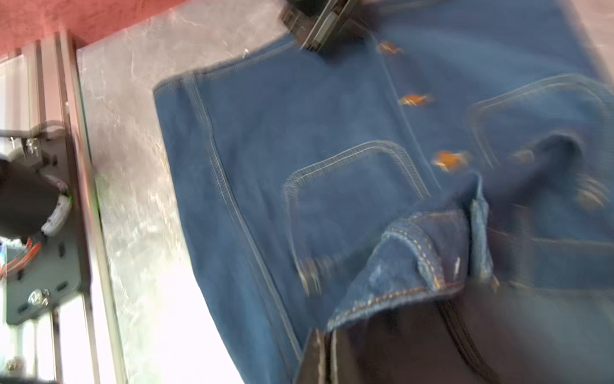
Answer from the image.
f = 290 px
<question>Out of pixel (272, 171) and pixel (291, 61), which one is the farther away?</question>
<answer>pixel (291, 61)</answer>
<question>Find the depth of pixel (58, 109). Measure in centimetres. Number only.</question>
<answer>40.6</answer>
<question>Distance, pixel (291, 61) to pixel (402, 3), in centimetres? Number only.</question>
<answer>16.5</answer>
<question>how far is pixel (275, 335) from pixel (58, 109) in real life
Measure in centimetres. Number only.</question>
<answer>41.0</answer>
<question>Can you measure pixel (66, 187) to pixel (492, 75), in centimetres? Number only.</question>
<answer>48.0</answer>
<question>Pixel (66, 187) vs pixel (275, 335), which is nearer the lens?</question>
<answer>pixel (275, 335)</answer>
